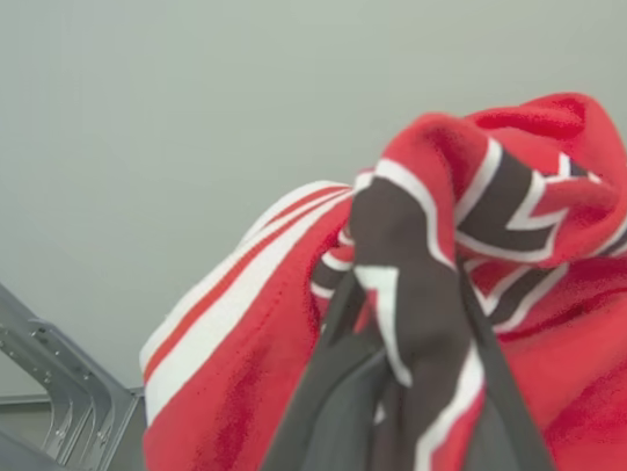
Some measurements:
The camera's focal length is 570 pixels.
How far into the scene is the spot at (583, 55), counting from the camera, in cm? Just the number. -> 40.2
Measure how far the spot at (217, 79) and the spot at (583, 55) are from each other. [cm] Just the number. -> 28.7
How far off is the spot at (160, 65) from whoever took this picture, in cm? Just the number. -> 47.3
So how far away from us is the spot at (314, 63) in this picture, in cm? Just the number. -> 44.8
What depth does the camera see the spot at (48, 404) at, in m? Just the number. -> 0.783
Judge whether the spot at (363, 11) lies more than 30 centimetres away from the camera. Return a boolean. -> True
